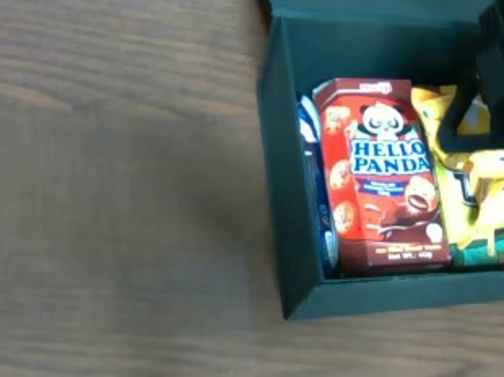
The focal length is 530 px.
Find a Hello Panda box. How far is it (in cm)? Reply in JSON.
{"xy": [382, 195], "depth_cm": 34.7}
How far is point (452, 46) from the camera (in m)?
0.38
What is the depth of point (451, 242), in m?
0.36
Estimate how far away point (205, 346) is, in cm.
33.2
